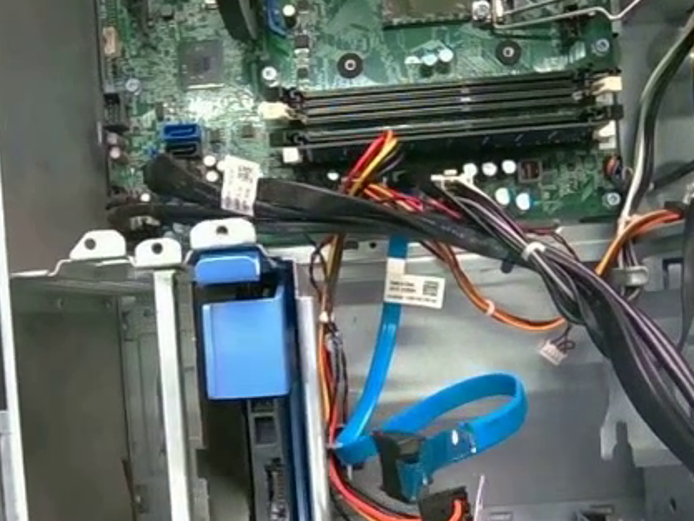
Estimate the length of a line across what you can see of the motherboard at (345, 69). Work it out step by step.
Actual span ≈ 24.1 cm
Edge pixels: (104, 69), (616, 69)
Span in pixels = 616 - 104 = 512 px
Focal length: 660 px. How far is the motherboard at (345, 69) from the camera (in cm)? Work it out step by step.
Distance from the camera = focal length · actual span / span in pixels = 660 · 24.1 / 512 = 31.1 cm
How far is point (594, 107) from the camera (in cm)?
29.7
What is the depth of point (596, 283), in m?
0.240
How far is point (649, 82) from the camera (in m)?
0.303
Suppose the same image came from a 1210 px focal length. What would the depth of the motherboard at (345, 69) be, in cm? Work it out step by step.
Distance from the camera = focal length · actual span / span in pixels = 1210 · 24.1 / 512 = 57.0 cm
